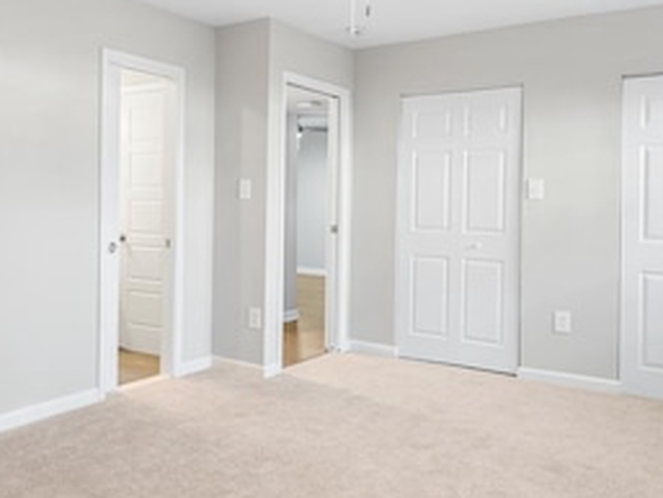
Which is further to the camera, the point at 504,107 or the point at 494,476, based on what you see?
the point at 504,107

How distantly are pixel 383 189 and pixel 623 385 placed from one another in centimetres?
208

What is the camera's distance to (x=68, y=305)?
13.0 feet

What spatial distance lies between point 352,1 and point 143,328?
281 centimetres

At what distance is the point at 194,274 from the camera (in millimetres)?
4919

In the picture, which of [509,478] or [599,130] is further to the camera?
[599,130]

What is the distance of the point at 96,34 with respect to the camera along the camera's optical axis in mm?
4020

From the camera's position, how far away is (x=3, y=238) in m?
3.55

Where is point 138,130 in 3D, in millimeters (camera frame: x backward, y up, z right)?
(-5239, 883, -1450)

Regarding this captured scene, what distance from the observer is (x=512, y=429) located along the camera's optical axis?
4.09 meters

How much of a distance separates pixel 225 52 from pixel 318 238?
5330 mm

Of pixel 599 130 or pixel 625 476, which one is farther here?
pixel 599 130

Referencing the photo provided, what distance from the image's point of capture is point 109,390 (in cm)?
423

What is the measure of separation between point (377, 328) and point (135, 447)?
2661mm

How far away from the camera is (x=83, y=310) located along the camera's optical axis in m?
4.05

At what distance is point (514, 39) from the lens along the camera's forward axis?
517cm

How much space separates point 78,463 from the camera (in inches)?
127

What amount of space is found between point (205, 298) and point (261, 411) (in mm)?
1143

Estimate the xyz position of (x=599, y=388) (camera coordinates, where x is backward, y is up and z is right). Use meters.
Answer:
(-5.02, -0.88, 1.67)

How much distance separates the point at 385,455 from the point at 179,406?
1268 millimetres

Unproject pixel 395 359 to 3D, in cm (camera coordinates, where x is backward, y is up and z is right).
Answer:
(-564, -82, 44)
